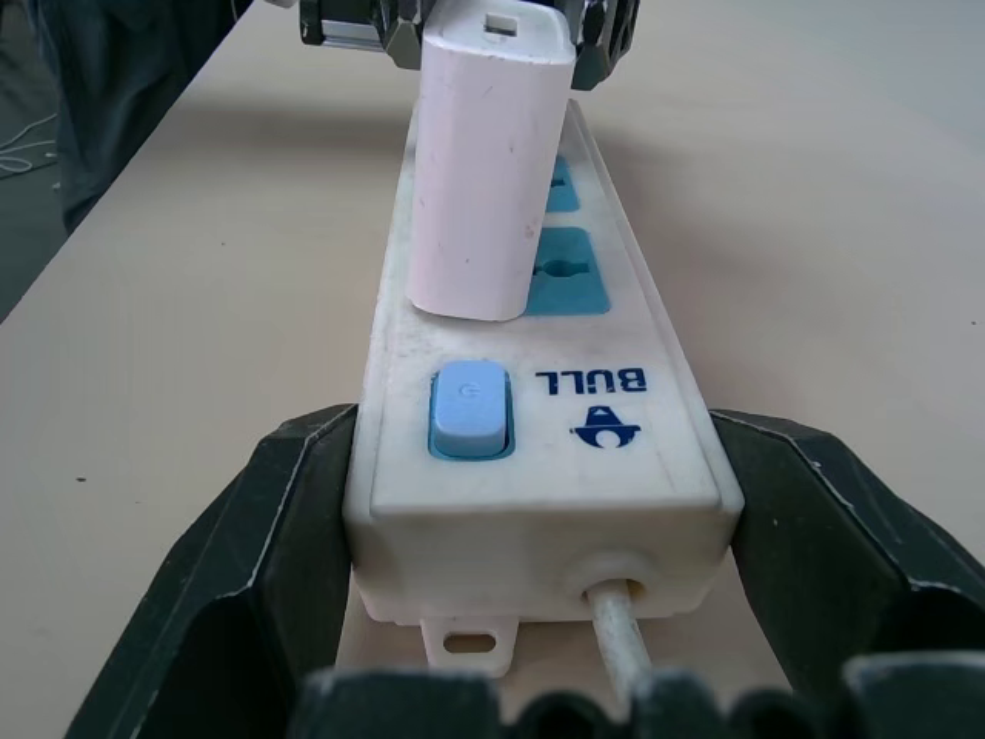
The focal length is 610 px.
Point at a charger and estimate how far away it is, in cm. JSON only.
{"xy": [485, 171], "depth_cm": 9.1}
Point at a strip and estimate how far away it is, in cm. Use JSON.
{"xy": [530, 448], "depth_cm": 8.8}
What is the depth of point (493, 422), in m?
0.086
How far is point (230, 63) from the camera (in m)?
0.292
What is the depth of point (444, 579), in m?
0.087
